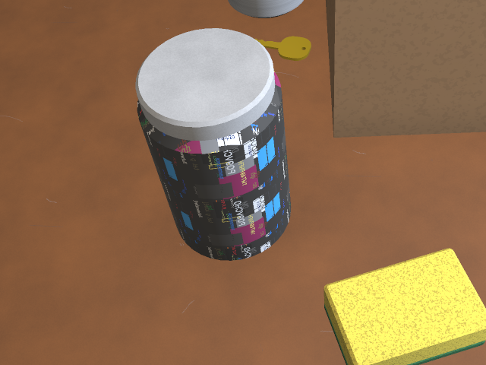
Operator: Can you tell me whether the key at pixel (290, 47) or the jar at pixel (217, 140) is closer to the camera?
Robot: The jar
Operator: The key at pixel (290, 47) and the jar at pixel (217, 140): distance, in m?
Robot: Approximately 0.250 m
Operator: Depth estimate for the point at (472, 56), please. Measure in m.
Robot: Approximately 0.430 m
